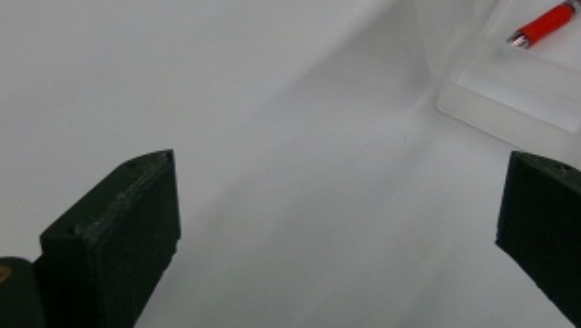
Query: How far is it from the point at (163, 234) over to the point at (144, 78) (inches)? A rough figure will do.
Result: 6 inches.
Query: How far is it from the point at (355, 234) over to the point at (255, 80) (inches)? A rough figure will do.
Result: 4 inches.
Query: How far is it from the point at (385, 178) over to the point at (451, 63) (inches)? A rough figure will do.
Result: 3 inches.
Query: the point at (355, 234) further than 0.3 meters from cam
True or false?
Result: False.
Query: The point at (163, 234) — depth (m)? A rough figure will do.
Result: 0.09 meters.
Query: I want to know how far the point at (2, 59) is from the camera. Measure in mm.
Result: 232 millimeters.
